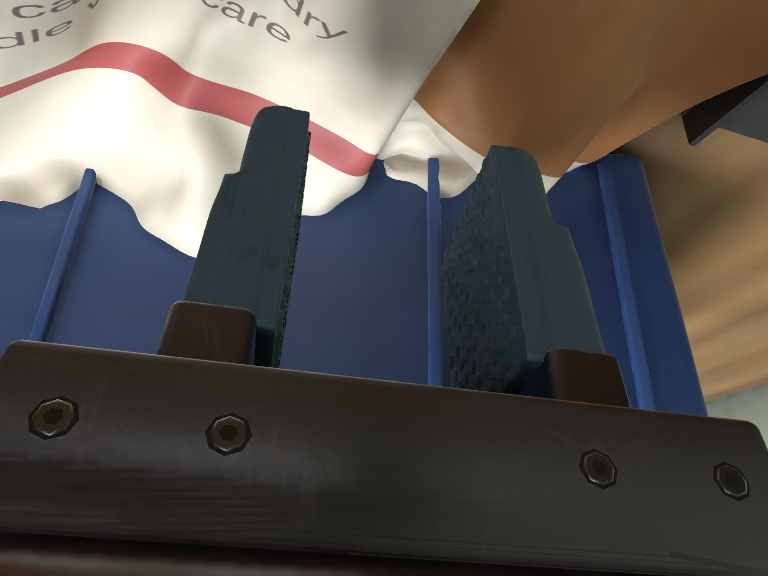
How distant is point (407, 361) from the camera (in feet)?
0.541

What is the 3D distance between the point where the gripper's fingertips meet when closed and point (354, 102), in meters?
0.051

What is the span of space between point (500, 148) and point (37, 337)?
141 millimetres

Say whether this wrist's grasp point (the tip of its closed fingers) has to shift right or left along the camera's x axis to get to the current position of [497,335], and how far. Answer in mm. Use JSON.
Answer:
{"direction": "right", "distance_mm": 20}

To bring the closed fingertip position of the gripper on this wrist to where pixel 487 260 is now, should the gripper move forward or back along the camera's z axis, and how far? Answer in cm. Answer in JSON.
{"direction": "back", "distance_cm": 2.0}

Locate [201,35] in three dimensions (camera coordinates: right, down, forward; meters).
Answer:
(-0.049, -0.068, 0.154)

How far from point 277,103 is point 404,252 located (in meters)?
0.059

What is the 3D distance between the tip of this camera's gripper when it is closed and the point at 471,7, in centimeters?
5.1

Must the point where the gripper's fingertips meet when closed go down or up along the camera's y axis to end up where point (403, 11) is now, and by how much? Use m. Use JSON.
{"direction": "up", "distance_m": 0.047}

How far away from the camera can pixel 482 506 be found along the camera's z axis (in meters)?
0.062

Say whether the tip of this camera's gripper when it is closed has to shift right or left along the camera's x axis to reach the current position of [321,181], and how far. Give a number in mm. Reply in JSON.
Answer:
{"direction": "left", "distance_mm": 20}

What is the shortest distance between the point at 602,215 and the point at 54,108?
0.177 meters

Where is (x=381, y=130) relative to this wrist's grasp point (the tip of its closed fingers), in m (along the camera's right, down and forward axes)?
(-0.001, -0.026, 0.040)

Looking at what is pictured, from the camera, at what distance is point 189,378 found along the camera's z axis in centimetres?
6.5

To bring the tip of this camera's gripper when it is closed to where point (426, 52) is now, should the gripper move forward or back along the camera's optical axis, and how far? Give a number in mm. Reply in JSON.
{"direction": "forward", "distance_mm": 19}

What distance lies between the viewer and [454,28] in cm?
14.1

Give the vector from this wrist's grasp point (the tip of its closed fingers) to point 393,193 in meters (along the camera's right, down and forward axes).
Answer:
(0.003, -0.011, 0.063)

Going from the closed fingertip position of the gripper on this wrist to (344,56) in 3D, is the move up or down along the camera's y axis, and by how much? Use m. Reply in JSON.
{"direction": "up", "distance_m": 0.043}

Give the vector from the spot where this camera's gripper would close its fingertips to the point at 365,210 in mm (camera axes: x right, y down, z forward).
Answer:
(-6, -5, 60)

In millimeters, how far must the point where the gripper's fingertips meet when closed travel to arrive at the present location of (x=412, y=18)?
49
